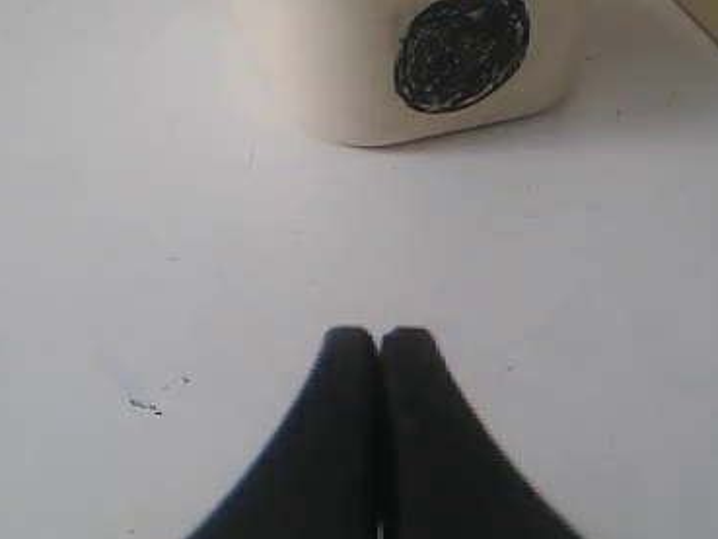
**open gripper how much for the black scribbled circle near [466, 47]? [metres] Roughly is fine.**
0.07

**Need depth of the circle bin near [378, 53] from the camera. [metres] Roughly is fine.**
0.43

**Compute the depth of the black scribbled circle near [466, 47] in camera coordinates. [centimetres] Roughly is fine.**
44

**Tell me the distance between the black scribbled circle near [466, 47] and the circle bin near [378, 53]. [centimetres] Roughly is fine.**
4

